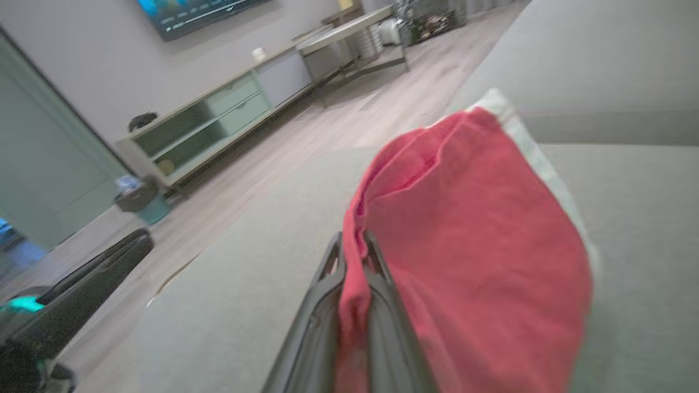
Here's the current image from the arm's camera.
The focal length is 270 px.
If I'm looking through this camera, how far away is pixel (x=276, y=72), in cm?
220.2 cm
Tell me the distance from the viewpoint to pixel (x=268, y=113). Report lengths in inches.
86.9 in
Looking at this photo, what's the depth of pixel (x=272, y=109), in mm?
2226 mm
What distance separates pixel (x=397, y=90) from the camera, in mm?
1867 mm
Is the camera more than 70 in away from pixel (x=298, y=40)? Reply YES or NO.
YES
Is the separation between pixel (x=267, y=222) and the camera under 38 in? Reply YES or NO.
YES
